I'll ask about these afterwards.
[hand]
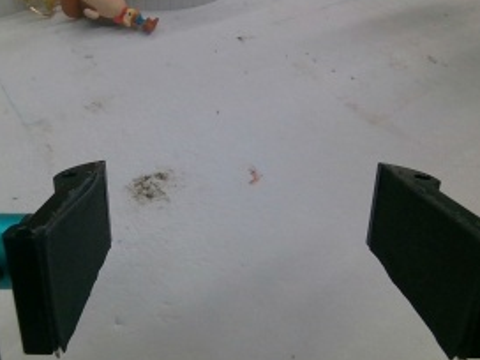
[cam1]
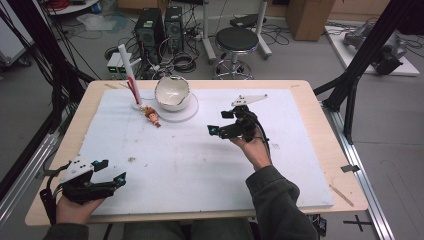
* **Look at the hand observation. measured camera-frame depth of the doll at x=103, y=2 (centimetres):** 27.3
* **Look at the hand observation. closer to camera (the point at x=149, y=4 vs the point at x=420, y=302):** point at x=420, y=302
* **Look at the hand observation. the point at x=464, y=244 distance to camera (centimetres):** 7.7
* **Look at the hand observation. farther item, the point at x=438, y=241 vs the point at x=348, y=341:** point at x=348, y=341
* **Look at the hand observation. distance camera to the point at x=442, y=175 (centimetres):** 22.5
